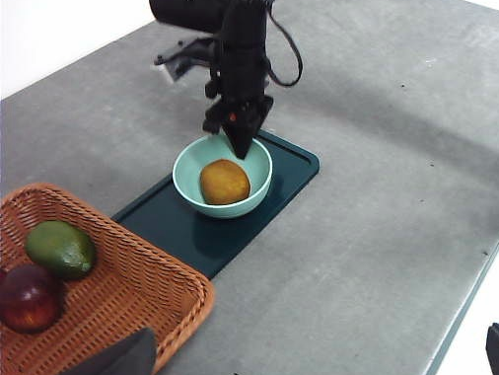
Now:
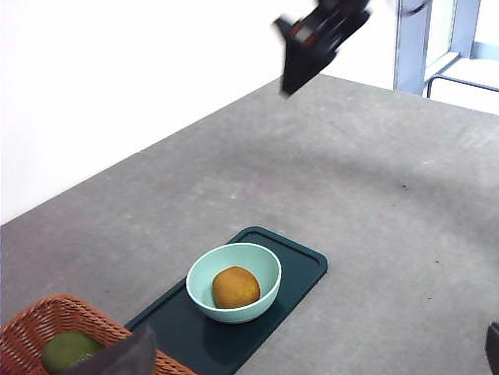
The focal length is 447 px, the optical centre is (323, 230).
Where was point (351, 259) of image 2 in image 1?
[344, 159]
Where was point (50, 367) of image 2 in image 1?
[34, 255]
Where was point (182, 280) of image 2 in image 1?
[169, 175]
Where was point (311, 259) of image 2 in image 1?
[302, 158]
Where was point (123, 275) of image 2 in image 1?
[106, 169]
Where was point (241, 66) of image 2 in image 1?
out of view
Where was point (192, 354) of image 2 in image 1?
[181, 248]
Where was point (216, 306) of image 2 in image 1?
[205, 202]
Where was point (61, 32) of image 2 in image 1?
out of view
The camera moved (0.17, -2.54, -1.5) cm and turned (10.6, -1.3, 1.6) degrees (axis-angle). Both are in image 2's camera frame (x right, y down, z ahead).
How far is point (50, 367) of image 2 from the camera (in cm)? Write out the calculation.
Match in image 1: (34, 255)
Lens distortion: small
Corrected for the turn = (34, 255) rotated by (-10.6, 1.3, -1.6) degrees = (42, 347)
Parallax in y = 347 - 367 = -20 px
Pixels from centre = 347 - 230 = 117 px
Depth = (focal length · move down - pixels from centre · move ahead) / parallax = (447 · (-2.54) - 117 · (-1.5)) / (-20) = (-1135.38 - (-175.5)) / (-20) = -959.88 / (-20) = 48.0 cm
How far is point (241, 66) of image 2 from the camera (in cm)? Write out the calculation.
Match in image 1: out of view, so can't triangulate
Depth ≈ 110.4 cm
